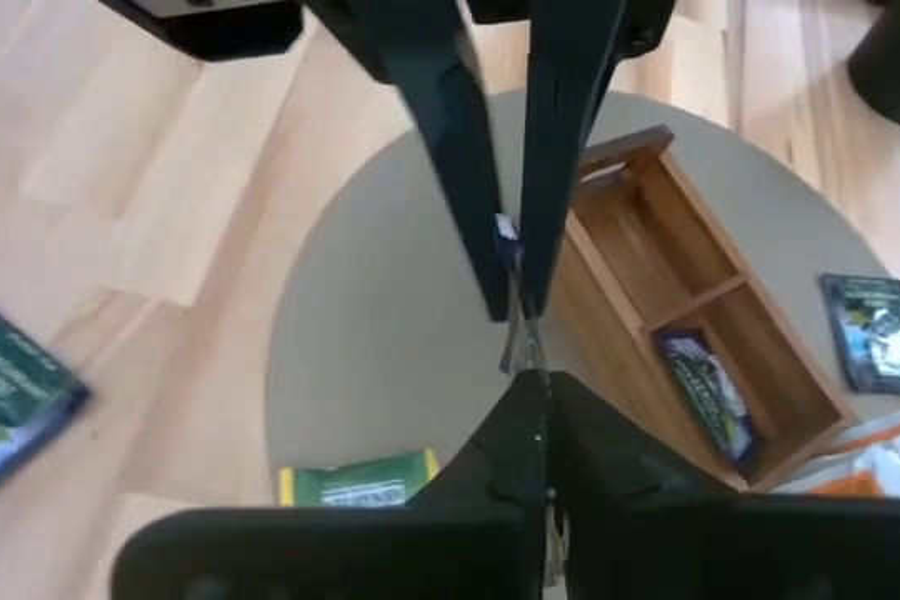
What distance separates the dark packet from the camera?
0.22 metres
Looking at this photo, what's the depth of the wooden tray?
0.26 metres
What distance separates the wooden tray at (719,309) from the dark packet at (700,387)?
0.06 metres
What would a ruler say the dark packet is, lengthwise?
0.06 metres
